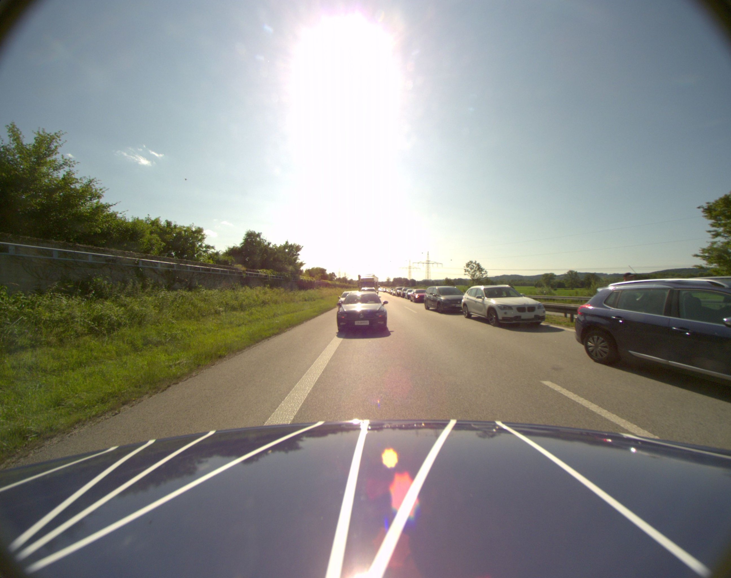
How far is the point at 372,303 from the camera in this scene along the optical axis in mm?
11223

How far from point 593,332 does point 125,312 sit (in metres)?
12.3

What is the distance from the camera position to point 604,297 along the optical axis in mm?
4829

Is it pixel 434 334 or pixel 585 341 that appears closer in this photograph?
pixel 585 341

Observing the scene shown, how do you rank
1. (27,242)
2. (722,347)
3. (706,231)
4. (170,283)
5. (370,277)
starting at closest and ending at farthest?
1. (722,347)
2. (27,242)
3. (170,283)
4. (706,231)
5. (370,277)

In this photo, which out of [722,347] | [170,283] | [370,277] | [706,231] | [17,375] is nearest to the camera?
[722,347]

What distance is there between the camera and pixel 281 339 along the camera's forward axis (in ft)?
29.7

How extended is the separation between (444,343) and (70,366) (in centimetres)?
877

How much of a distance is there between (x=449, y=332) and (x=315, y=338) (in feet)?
16.0

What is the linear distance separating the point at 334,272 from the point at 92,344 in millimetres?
58028

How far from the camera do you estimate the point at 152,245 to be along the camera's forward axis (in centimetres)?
1146

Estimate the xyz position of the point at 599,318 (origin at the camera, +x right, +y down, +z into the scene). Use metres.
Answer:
(4.30, 0.49, 4.74)

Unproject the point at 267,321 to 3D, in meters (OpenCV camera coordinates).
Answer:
(-5.42, 1.62, 13.98)

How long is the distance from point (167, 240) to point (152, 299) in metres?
5.00

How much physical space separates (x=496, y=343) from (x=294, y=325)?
27.9 ft

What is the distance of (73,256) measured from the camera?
7544mm

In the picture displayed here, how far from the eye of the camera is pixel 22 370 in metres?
4.85

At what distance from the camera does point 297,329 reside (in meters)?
11.3

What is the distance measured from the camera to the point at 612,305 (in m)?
4.64

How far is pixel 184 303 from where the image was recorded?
10458 millimetres

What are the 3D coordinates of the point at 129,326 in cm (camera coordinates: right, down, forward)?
(-711, 103, 770)
